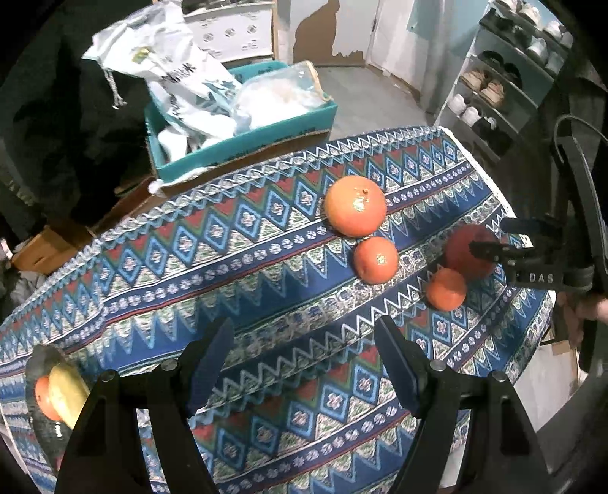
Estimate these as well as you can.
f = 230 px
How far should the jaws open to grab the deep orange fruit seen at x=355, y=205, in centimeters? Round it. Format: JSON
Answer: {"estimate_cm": 6}
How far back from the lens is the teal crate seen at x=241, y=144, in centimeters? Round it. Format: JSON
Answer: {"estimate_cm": 34}
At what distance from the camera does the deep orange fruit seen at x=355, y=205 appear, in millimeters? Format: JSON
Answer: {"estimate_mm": 218}
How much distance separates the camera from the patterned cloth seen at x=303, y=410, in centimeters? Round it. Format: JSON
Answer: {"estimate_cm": 18}
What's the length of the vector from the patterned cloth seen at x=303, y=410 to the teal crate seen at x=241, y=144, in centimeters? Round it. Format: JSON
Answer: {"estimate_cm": 38}
